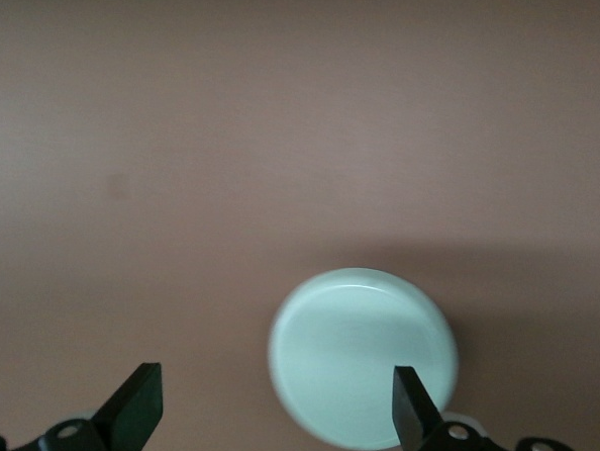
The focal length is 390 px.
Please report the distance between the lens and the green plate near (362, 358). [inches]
Maybe 14.7 in.
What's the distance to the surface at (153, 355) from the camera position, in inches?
It's roughly 17.7 in from the lens.
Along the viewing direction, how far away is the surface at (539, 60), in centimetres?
About 32.6 cm.
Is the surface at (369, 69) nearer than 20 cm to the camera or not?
no
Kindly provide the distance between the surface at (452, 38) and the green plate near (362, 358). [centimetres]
Roughly 30.2 cm.
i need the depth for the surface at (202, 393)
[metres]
Maybe 0.438 m.
